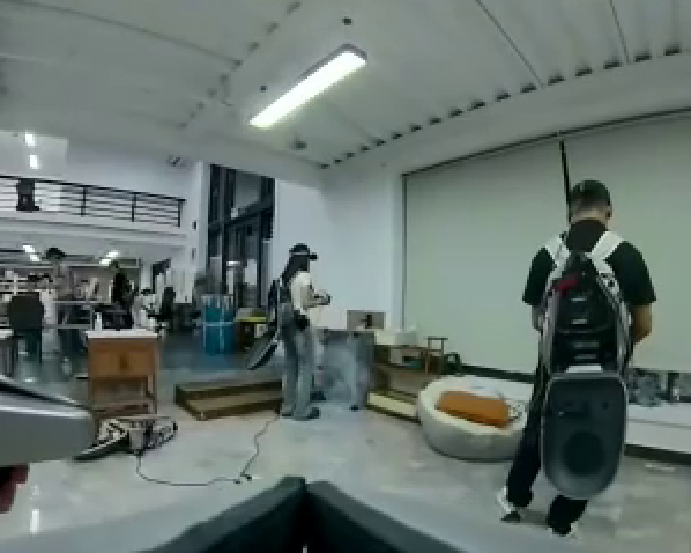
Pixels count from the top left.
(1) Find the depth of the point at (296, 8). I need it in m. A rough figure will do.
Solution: Roughly 1.96 metres from the viewpoint.
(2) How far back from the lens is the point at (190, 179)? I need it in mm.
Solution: Estimated at 8650 millimetres.
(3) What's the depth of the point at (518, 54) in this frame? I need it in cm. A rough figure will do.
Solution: That's 238 centimetres.
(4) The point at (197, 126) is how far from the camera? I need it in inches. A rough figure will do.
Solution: About 132 inches from the camera.
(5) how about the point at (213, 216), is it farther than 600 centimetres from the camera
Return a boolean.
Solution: true
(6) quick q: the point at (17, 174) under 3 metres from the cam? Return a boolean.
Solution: false
